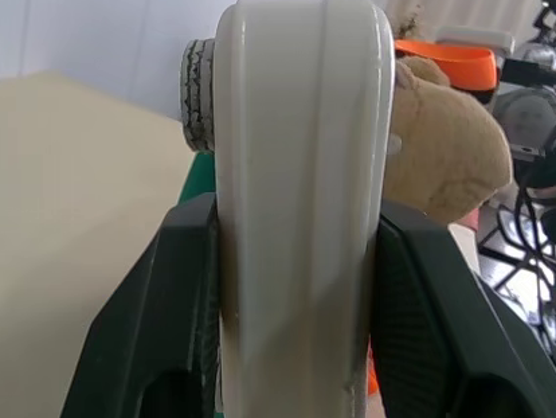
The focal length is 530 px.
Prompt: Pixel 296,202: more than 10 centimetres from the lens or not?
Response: No.

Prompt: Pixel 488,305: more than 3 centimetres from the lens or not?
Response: Yes.

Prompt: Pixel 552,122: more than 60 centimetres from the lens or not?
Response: No.

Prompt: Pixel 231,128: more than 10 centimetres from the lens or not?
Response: No.

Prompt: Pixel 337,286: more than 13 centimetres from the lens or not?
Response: No.

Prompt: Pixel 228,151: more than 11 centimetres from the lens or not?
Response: No.

